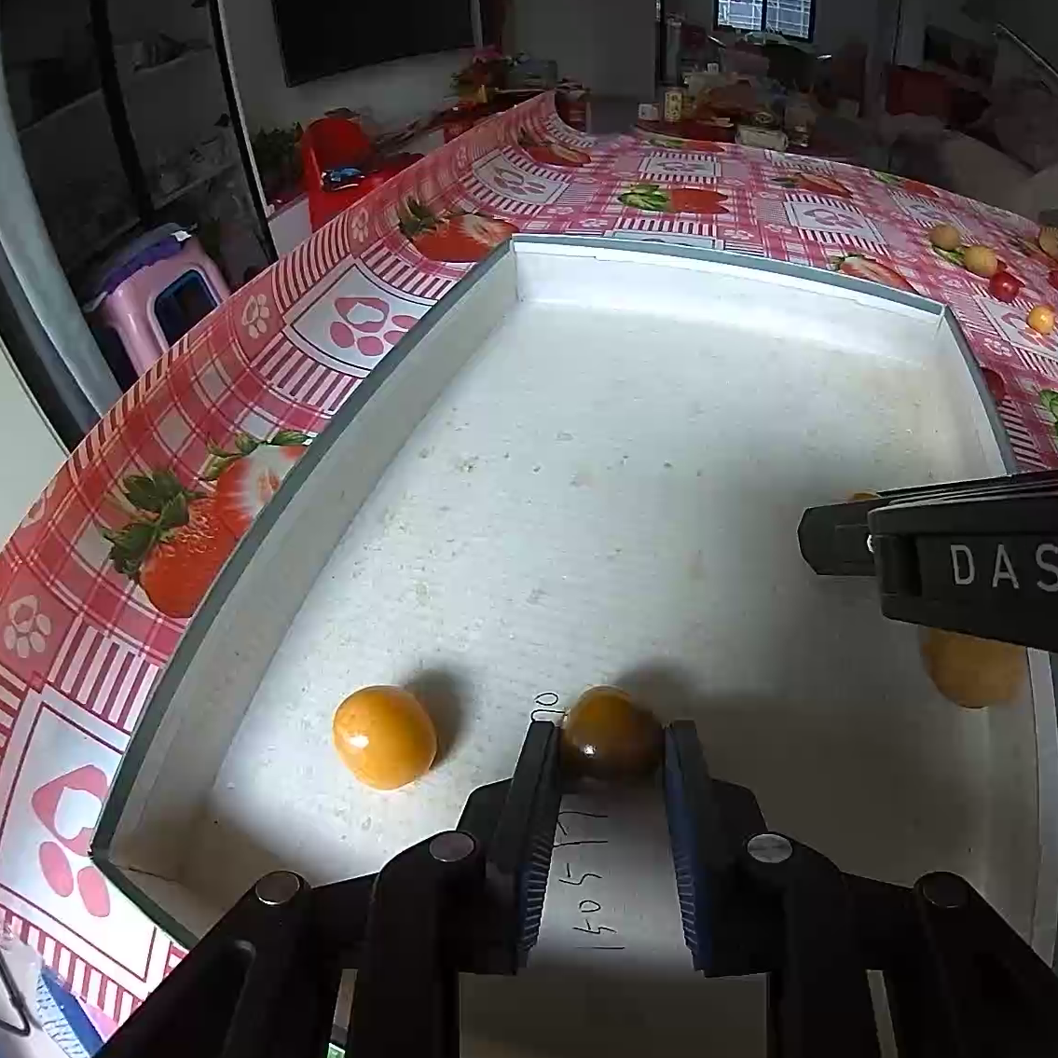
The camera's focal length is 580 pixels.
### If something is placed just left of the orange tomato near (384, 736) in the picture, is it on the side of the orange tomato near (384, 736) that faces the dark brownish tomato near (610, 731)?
no

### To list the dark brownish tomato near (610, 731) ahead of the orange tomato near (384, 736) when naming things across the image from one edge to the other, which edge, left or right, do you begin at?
right

